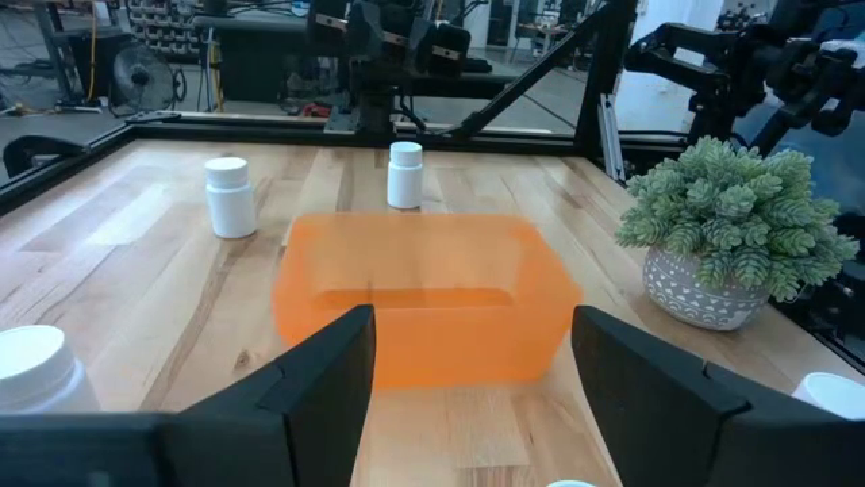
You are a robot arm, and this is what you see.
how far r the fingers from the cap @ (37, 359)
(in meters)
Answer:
0.208 meters
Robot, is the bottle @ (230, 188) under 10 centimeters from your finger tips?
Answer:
no
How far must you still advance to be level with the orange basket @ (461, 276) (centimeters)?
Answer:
25.0 centimeters
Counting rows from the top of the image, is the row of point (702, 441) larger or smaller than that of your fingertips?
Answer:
larger
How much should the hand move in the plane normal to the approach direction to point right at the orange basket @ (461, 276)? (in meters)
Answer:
right by 0.010 meters and down by 0.096 meters
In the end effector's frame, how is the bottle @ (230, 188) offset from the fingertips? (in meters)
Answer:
left by 0.205 meters, down by 0.032 meters and forward by 0.308 meters
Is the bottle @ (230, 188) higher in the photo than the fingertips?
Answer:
yes
